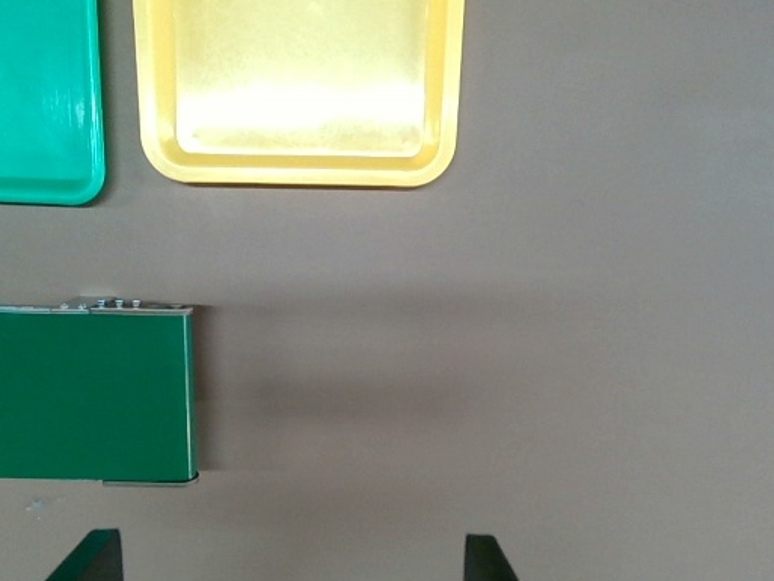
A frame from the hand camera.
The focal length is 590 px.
### Tell me how to nudge the arm so it's aiming right at the yellow tray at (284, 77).
To face the yellow tray head-on, the hand should translate 0.03 meters left and 0.24 meters up.

### Please estimate how far the yellow tray lies ahead of the gripper tips along its pointing axis.
In the pointing direction, the distance still to close between the jaws and the yellow tray is 0.37 meters.

